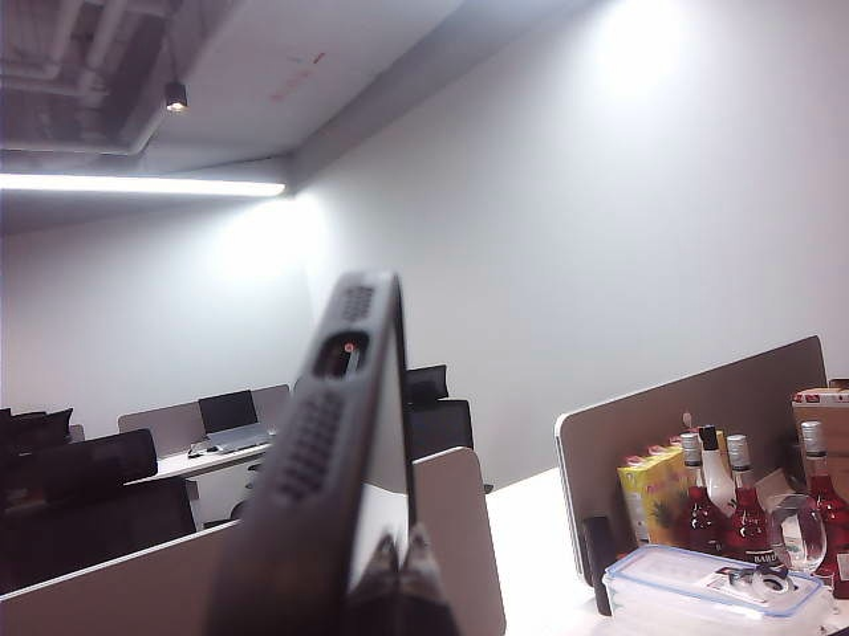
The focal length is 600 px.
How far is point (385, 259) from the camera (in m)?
4.176
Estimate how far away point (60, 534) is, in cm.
179.9
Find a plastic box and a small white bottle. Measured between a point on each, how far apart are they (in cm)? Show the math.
Plastic box: pixel (665, 590), depth ≈ 88.0 cm
Small white bottle: pixel (718, 480), depth ≈ 111.0 cm
Difference across the image ≈ 20.9 cm
Depth difference = 111.0 − 88.0 = 23.0 cm
Total distance = √(difference across the image² + depth difference²) = √(20.9² + 23.0²) = 31.1 cm
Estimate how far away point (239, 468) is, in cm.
434.8
